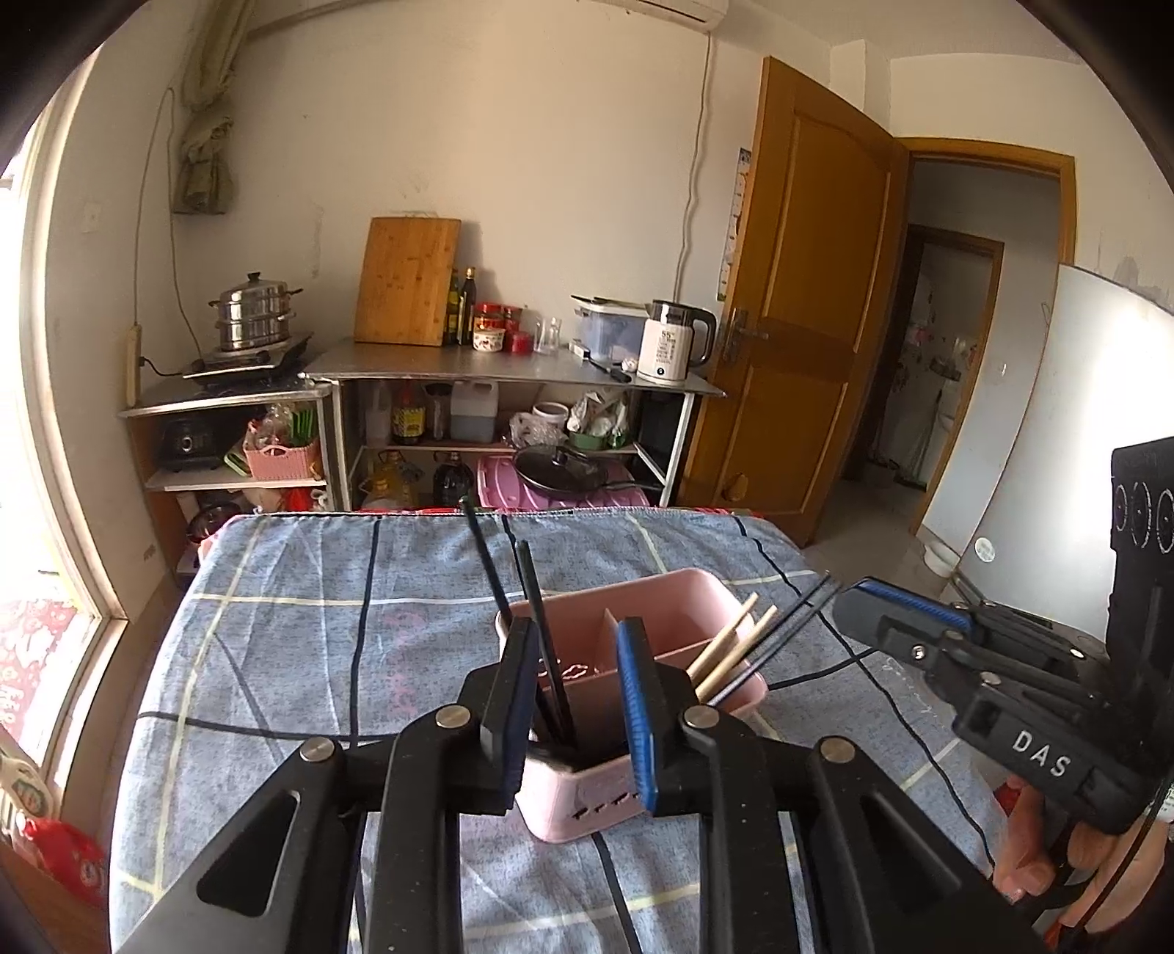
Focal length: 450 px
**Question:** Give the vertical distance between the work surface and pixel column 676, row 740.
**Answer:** approx. 237 millimeters

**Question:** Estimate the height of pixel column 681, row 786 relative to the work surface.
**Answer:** approx. 238 millimeters

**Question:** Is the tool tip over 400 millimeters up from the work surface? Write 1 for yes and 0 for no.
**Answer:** 0

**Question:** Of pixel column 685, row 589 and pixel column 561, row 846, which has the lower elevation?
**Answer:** pixel column 561, row 846

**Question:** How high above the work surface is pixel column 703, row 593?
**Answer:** approx. 123 millimeters

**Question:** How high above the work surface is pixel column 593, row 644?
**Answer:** approx. 96 millimeters

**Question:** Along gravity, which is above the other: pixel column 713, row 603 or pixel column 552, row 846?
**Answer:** pixel column 713, row 603

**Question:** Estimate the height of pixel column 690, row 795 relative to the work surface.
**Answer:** approx. 237 millimeters

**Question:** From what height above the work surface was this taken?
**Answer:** approx. 310 millimeters

